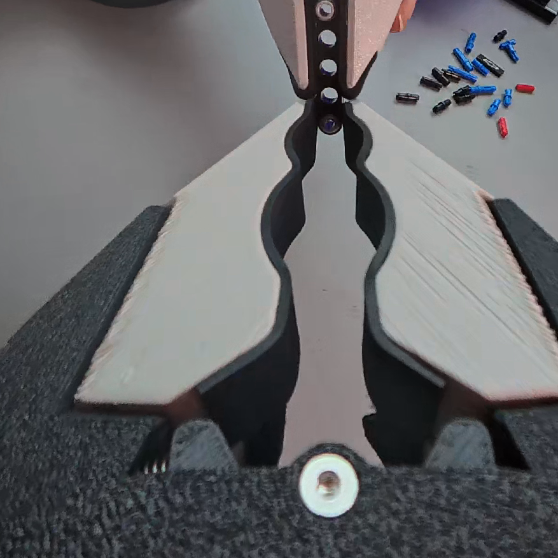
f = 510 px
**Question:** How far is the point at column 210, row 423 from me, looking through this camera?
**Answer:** 6.7 centimetres

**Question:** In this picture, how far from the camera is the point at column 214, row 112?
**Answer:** 29.2 centimetres

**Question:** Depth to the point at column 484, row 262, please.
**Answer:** 8.2 centimetres

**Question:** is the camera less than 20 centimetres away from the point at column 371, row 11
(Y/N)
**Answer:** Y

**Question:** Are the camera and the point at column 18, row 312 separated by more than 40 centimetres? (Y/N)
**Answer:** N

